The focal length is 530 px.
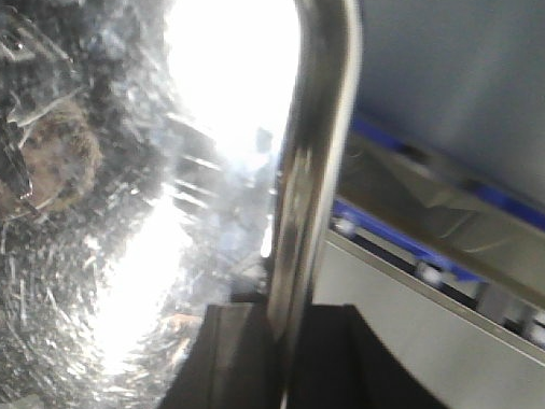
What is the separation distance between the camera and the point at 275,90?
0.439 feet

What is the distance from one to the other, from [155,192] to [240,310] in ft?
0.178

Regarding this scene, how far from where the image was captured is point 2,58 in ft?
0.461

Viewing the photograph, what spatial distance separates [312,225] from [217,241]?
4.0cm

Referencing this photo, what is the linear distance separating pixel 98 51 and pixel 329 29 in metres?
0.058

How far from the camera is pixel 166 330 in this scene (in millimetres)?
158

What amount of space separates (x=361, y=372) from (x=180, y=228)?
79 millimetres

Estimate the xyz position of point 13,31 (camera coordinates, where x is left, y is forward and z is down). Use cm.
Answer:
(6.6, 13.6, -4.4)

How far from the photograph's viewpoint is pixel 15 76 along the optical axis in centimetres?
14.3

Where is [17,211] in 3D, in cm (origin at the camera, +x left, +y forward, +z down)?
(7.3, 15.5, 0.2)

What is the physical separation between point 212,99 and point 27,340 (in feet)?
0.302

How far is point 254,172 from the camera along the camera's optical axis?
0.462 ft

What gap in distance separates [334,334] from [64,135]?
0.094 metres

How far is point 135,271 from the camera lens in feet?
0.503

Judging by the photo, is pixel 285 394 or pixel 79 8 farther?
pixel 79 8

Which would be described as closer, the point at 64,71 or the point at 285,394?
the point at 285,394

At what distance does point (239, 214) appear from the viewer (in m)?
0.144

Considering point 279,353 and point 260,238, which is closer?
point 279,353

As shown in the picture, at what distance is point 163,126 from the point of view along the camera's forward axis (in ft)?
0.463

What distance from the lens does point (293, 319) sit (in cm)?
10.1

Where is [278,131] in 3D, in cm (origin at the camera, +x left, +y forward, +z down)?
(-0.2, 13.6, -1.9)
